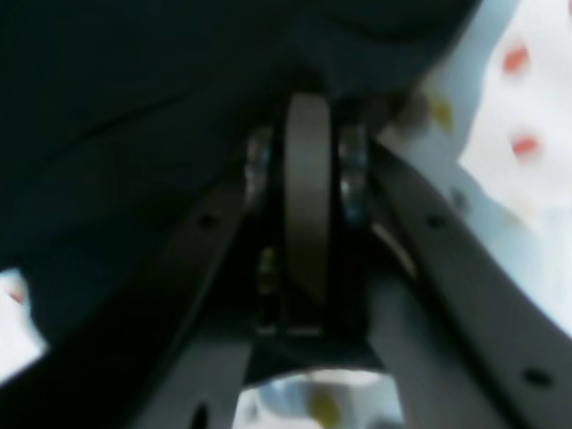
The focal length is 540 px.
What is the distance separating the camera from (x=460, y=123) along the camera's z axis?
0.520 ft

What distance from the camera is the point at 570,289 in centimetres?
15.6

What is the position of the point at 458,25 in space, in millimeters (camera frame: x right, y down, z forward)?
(47, -51, 141)

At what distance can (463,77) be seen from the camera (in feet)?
0.512

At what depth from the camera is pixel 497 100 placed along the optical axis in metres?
0.154

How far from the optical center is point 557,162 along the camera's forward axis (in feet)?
0.497

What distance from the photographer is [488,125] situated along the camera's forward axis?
15.6 cm

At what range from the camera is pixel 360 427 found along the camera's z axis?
0.609ft

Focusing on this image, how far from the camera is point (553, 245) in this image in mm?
155

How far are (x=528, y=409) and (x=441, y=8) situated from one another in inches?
4.53

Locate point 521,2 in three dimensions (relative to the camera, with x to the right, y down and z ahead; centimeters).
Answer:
(6.8, -6.1, 14.7)

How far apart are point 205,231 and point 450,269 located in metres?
0.038

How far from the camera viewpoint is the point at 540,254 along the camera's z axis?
15.7 centimetres

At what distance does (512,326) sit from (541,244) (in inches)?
4.16

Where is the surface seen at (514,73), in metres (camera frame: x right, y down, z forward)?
(0.067, -0.041, 0.151)

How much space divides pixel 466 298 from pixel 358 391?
126mm
